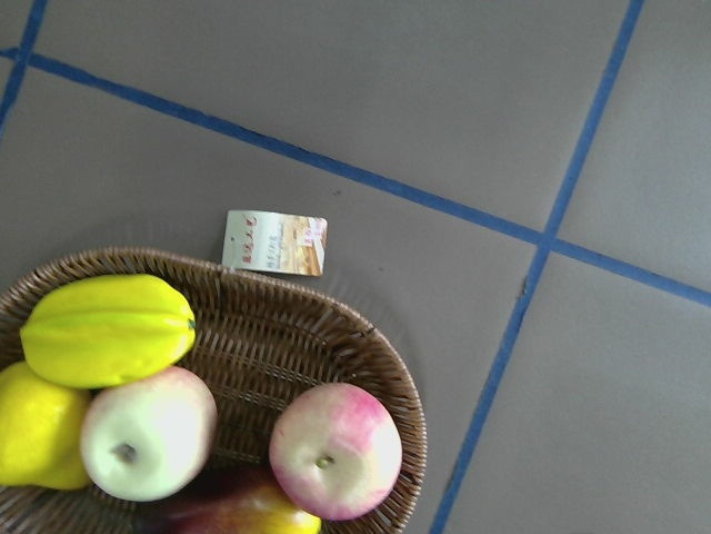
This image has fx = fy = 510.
* **estimated depth of the spot at (312,186):** 38 centimeters
* **camera depth of the spot at (588,210):** 39 centimeters
* **the spot at (283,136) distance from viewpoint:** 37 centimeters
* **estimated 3D distance, the spot at (564,462) to the spot at (217,315):** 29 centimeters
* **viewer distance to the spot at (217,315):** 37 centimeters
* **distance camera to the spot at (564,462):** 40 centimeters
